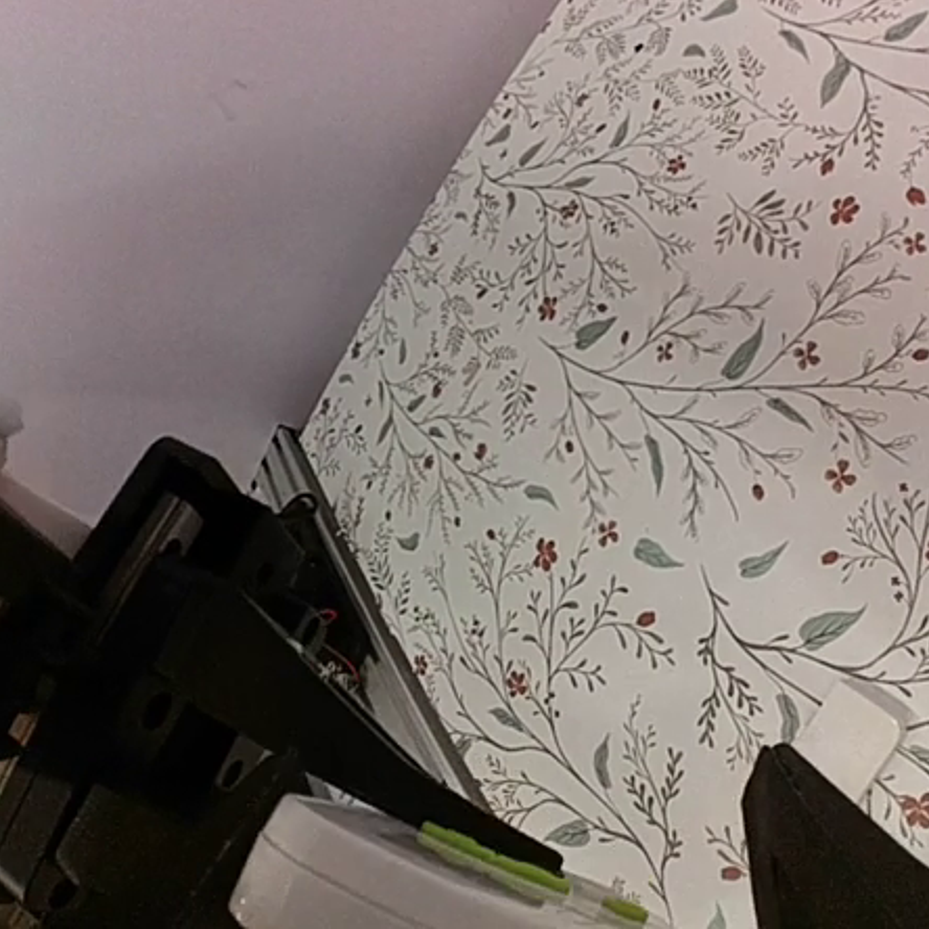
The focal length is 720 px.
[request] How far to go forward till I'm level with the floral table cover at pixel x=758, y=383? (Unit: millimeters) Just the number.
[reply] 251
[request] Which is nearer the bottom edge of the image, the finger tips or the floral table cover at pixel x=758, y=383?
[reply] the finger tips
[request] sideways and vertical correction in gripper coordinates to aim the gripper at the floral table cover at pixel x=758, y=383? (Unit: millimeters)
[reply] 117 to the right, 36 down
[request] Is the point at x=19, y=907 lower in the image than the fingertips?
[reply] yes
